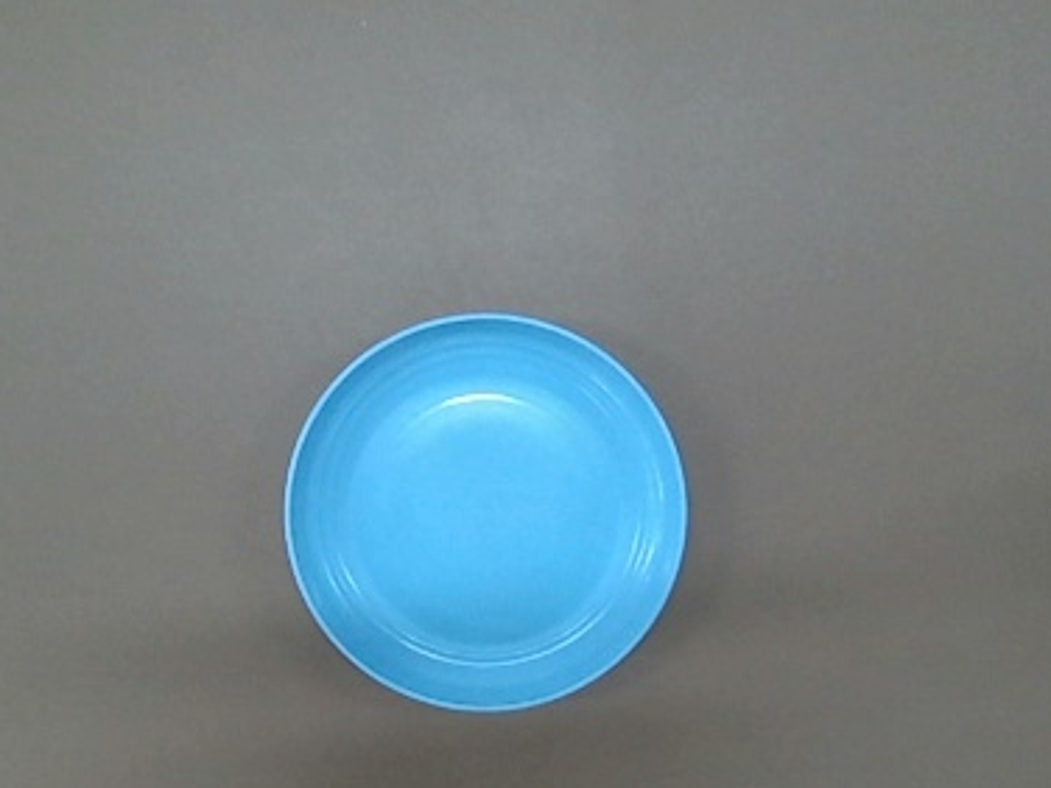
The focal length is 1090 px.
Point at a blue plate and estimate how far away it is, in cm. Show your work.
Pixel: (484, 512)
Endpoints: (283, 512), (686, 512)
Size in the image = 686 - 283 = 403 px
True size ~ 19.7 cm
Distance from the camera = focal length * true size / size in the image = 1090 * 19.7 / 403 = 53.3 cm
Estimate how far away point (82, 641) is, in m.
0.564
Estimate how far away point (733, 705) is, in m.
0.569
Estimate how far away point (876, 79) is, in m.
0.525
